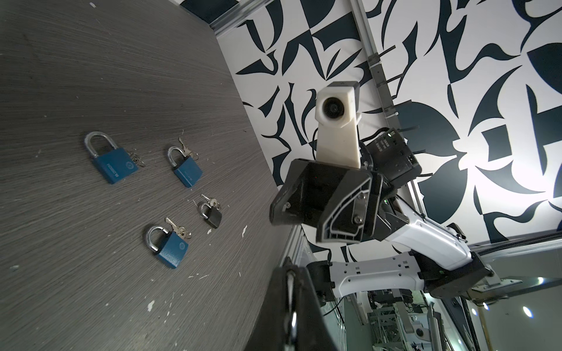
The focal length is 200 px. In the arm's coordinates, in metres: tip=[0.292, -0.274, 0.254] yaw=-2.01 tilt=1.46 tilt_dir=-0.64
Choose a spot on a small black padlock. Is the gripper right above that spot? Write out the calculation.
Small black padlock: at (211, 214)
Where the gripper would land: (32, 346)
Error right in the picture ~ 0.115 m
Error up in the picture ~ 0.199 m
Picture right, in the arm's axes = (cos(yaw), sin(yaw)) = (cos(-2.01), sin(-2.01)) = (-0.425, -0.905)
Picture up, in the arm's axes = (-sin(yaw), cos(yaw)) = (0.905, -0.425)
Move = error right * picture right + error up * picture up = 0.115 * (-0.425, -0.905) + 0.199 * (0.905, -0.425) = (0.131, -0.189) m
Target = tip + move = (0.292, -0.274) + (0.131, -0.189) = (0.423, -0.463) m
Distance to move = sqrt(0.131**2 + (-0.189)**2) = 0.230 m
Lined up (within 0.02 m)? 0.230 >= 0.02, so no
